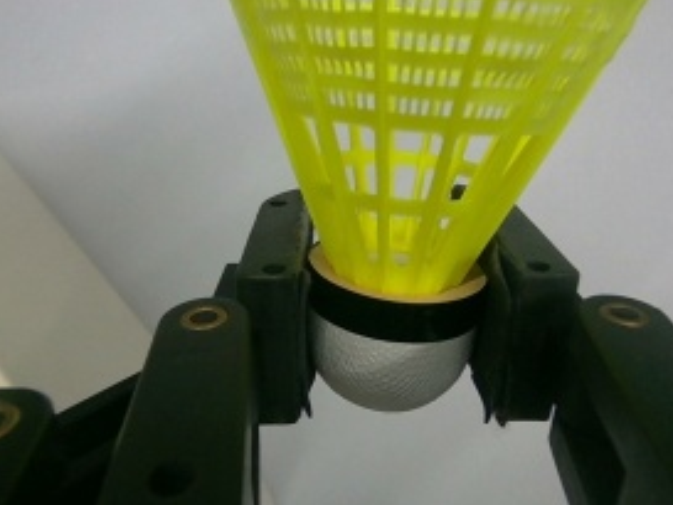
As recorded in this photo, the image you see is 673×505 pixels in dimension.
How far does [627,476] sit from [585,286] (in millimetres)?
210

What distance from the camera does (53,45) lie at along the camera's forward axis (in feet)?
0.81

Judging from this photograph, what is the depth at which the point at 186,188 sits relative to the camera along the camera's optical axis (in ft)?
0.80

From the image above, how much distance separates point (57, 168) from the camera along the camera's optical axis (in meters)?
0.24

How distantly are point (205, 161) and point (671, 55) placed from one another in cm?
24.3

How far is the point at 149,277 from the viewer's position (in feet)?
0.77

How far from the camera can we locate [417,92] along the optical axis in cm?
6.3

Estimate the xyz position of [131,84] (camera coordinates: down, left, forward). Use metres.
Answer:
(-0.078, 0.095, 0.248)

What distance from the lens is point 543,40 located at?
2.32 inches

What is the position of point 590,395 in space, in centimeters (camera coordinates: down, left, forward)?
(1.9, -3.3, 7.0)

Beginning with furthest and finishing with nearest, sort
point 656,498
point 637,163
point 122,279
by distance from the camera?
point 637,163 → point 122,279 → point 656,498

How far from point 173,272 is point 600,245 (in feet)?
0.66

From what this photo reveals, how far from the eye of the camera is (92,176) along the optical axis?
0.24 meters

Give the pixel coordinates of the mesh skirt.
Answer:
[412,94]

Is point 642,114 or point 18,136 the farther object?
point 642,114

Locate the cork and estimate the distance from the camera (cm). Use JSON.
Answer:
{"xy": [393, 358], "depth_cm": 8.6}

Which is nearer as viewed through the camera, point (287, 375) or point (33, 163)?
point (287, 375)

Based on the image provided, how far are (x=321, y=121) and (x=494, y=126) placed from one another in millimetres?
22

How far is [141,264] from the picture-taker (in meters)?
0.24
